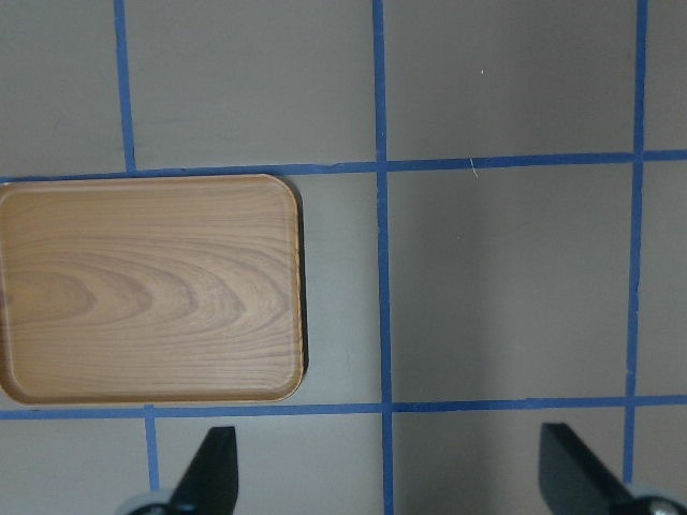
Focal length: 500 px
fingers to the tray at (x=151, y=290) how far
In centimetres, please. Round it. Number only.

40

